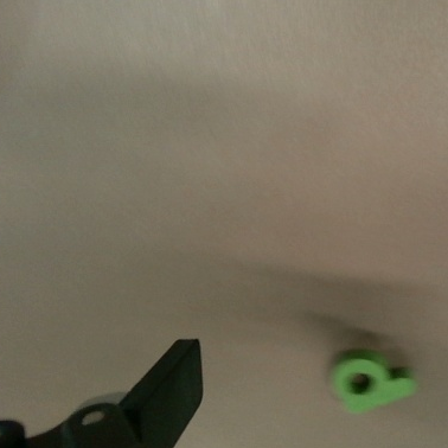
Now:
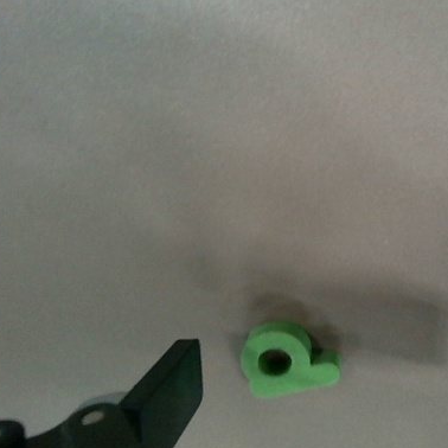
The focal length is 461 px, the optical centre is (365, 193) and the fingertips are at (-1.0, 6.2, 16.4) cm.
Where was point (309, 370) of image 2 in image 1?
[390, 385]
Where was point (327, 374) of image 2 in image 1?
[406, 387]
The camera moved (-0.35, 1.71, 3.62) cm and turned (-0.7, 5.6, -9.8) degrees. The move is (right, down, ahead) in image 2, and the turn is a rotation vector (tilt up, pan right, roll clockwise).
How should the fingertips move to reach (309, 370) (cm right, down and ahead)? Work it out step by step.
Match in image 1: (390, 385)
Lens distortion: small
Without the rotation = (390, 385) rotated by (0.7, -5.6, 9.8) degrees = (313, 377)
Shift in y = 377 - 370 = 7 px, too small to triangulate
Estimated depth ~ 15.7 cm
Right of the camera = (x - centre x) * depth / focal length = (309 - 365) * 15.7 / 461 = -1.9 cm
Down from the camera = (y - centre y) * depth / focal length = (370 - 193) * 15.7 / 461 = 6.0 cm
Offset = (right, down, depth) - fingertips = (-1.9, 6.0, 15.7) - (-1.0, 6.2, 16.4) = (-0.9, -0.2, -0.7) cm
Would closing now pinch that exact spot? yes
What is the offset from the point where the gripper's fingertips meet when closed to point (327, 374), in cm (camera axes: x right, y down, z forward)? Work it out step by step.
Match in image 1: (406, 387)
Lens distortion: small
Without the rotation = (406, 387) rotated by (0.7, -5.6, 9.8) degrees = (328, 381)
Shift in y = 381 - 374 = 7 px, too small to triangulate
Estimated depth ~ 15.7 cm
Right of the camera = (x - centre x) * depth / focal length = (327 - 365) * 15.7 / 461 = -1.3 cm
Down from the camera = (y - centre y) * depth / focal length = (374 - 193) * 15.7 / 461 = 6.2 cm
Offset = (right, down, depth) - fingertips = (-1.3, 6.2, 15.7) - (-1.0, 6.2, 16.4) = (-0.3, 0.0, -0.7) cm
Would closing now pinch that exact spot? yes
